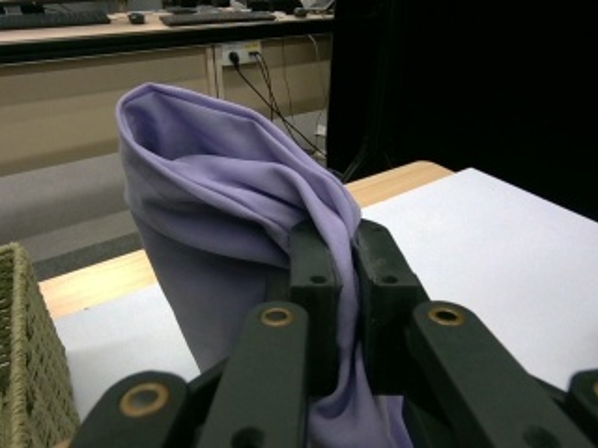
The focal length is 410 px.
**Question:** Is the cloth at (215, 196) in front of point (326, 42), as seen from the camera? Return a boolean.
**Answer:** true

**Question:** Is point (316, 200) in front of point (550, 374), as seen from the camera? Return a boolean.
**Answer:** true

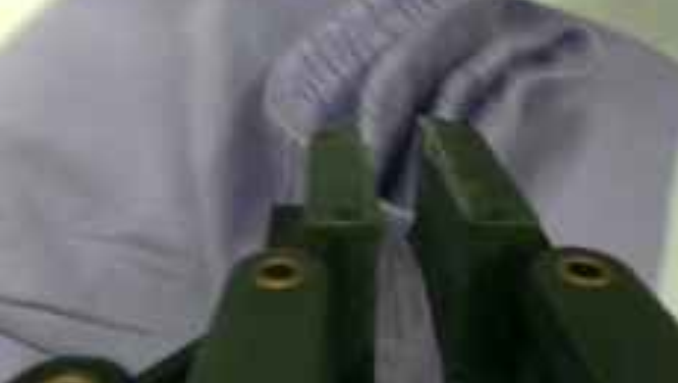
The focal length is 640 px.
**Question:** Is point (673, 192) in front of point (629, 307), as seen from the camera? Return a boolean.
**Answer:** false

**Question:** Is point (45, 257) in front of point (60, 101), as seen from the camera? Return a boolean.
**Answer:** true

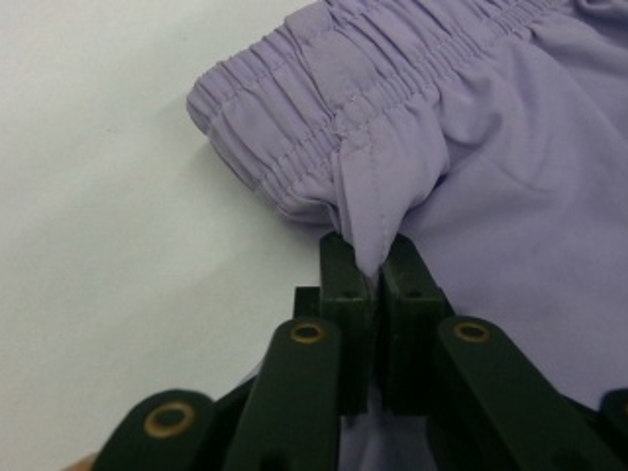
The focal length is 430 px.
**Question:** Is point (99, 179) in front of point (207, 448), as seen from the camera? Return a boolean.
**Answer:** false

